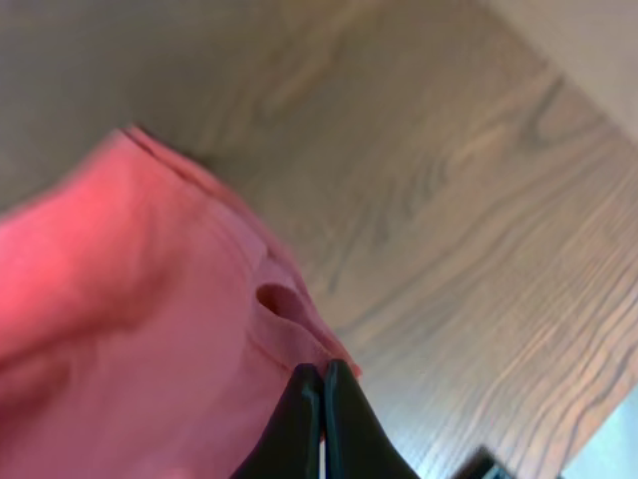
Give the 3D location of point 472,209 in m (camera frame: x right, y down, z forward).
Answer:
(0.157, -0.031, 0.439)

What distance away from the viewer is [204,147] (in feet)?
1.439

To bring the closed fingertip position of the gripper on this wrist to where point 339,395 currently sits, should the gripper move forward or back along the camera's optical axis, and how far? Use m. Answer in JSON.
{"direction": "back", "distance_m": 0.020}

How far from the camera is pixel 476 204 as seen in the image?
440 mm

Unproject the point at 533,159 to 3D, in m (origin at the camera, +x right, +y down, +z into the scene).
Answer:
(0.226, -0.085, 0.451)

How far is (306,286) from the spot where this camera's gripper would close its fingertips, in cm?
32.6

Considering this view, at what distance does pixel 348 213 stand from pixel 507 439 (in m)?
0.262

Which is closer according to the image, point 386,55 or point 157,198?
point 157,198

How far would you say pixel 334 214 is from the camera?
17.02 inches

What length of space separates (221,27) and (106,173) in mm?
197

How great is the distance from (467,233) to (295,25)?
287 millimetres

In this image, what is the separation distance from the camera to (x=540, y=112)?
1.507 feet

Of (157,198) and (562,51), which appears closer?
(157,198)

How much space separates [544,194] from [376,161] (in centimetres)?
17.7

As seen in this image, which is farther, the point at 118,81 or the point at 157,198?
the point at 118,81

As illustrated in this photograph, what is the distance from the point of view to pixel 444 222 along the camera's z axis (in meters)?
0.436

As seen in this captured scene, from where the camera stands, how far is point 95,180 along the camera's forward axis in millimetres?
419

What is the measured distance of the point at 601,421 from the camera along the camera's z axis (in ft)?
1.349

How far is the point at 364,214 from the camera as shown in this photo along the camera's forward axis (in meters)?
0.434

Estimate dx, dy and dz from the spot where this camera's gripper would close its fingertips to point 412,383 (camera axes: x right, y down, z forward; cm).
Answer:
(8.9, 10.2, 31.4)

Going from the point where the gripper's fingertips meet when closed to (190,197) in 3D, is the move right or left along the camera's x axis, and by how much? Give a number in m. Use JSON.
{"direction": "left", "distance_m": 0.122}

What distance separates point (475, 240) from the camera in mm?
434

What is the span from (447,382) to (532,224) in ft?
0.597

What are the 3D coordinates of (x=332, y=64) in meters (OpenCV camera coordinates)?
(0.015, -0.187, 0.459)

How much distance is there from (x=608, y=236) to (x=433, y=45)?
0.889ft
